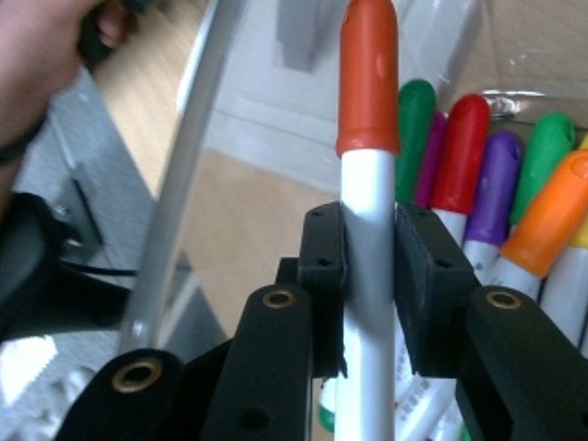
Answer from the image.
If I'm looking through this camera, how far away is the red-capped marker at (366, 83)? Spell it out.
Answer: eleven centimetres
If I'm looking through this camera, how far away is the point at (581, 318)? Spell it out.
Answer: fourteen centimetres
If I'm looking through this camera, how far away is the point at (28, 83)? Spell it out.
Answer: thirty-one centimetres
